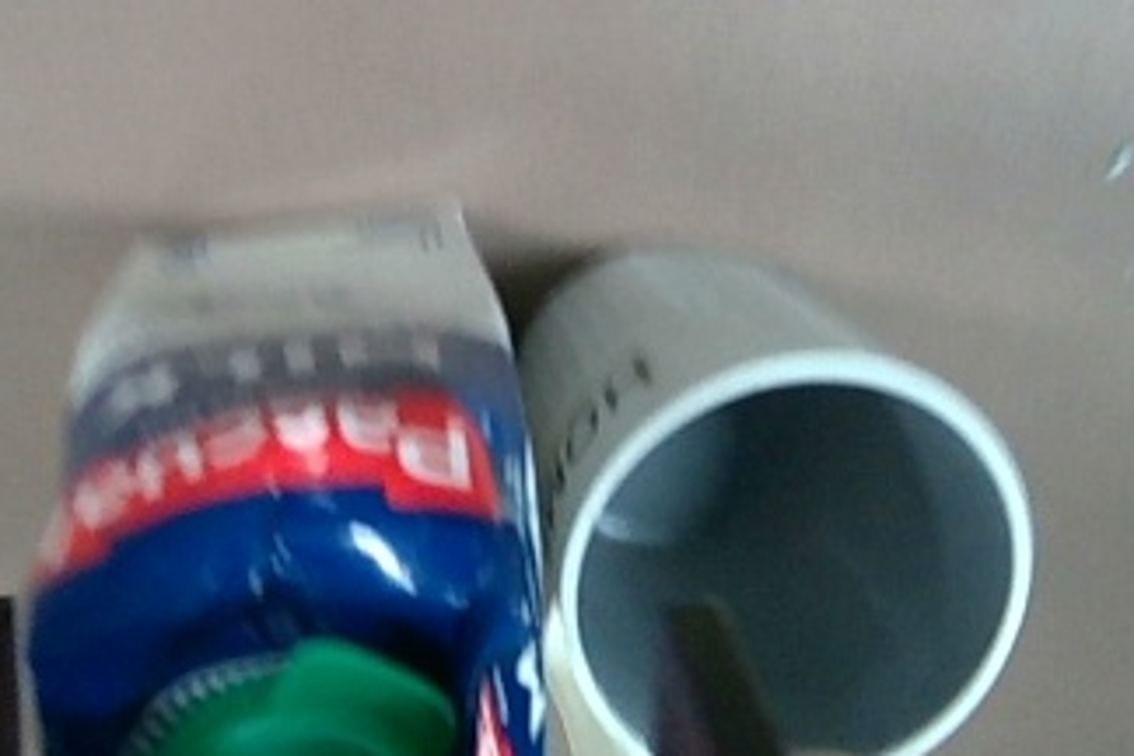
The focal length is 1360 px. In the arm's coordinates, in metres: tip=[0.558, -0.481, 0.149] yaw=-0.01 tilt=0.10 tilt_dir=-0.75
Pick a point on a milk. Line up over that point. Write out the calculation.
Milk: pixel (292, 568)
Going straight down, the gripper lands at: (335, 706)
Offset right in the picture ≈ -0.004 m
Offset up in the picture ≈ 0.022 m
Picture right, in the arm's axes = (cos(yaw), sin(yaw)) = (cos(-0.01), sin(-0.01)) = (1.000, -0.010)
Picture up, in the arm's axes = (-sin(yaw), cos(yaw)) = (0.010, 1.000)
Move = offset right × picture right + offset up × picture up = -0.004 × (1.000, -0.010) + 0.022 × (0.010, 1.000) = (-0.004, 0.022) m
Goal = tip + move = (0.558, -0.481) + (-0.004, 0.022) = (0.554, -0.459) m
Distance to move = √((-0.004)² + 0.022²) = 0.022 m
Lined up before moving (within 0.02 m)? 0.022 ≥ 0.02, so no
